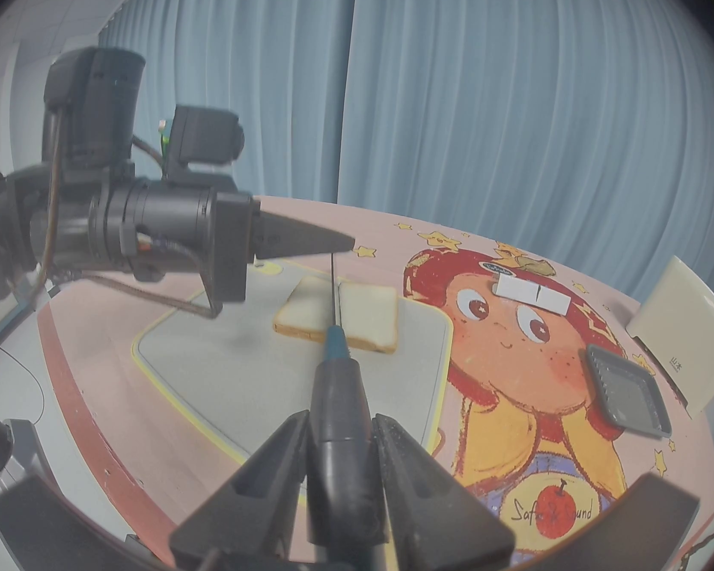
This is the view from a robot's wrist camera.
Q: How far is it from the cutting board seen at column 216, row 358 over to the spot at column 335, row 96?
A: about 1057 millimeters
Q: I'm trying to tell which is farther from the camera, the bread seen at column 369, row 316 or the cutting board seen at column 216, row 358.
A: the bread
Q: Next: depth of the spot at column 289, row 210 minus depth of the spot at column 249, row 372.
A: about 329 millimeters
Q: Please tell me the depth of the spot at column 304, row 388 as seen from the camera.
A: about 141 millimeters
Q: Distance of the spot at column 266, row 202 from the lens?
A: about 530 millimeters
